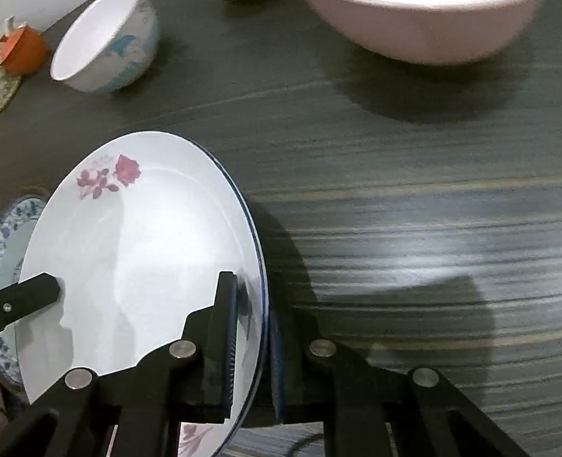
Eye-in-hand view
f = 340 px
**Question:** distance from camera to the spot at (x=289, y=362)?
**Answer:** 7.8 cm

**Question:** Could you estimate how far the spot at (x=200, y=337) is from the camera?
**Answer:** 8.7 cm

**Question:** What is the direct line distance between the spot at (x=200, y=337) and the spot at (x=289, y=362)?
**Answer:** 2.5 cm

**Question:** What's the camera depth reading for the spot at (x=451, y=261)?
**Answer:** 14.8 cm

